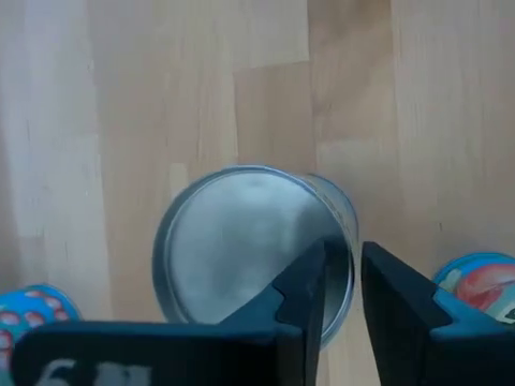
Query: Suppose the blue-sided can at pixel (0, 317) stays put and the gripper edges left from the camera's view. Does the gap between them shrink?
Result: yes
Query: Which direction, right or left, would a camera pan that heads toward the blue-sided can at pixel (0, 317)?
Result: left
